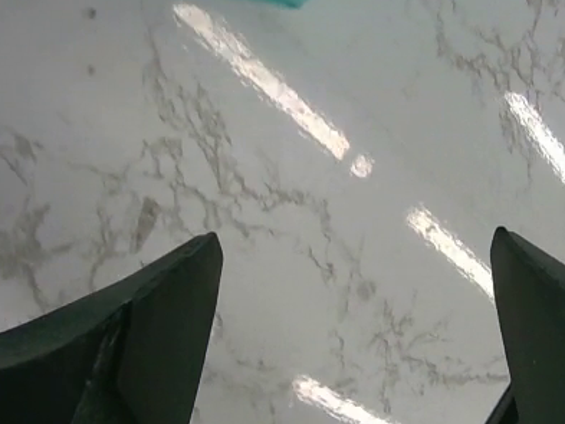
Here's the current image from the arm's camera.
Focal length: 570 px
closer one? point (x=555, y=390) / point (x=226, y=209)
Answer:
Point (x=555, y=390).
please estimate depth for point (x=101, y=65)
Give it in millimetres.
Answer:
241 mm.
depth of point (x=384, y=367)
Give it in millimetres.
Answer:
353 mm.
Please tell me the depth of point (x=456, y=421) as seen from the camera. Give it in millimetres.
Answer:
397 mm.
